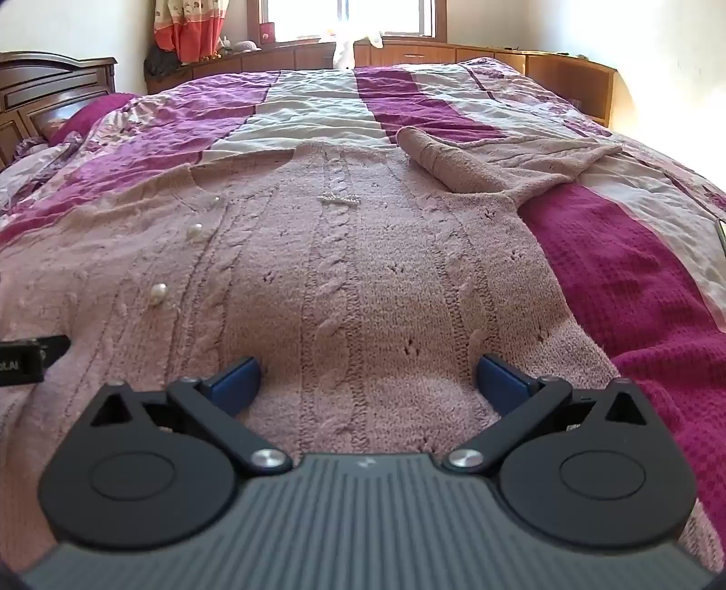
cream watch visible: no
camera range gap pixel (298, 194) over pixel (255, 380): 0.155 m
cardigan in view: yes
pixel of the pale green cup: no pale green cup in this image
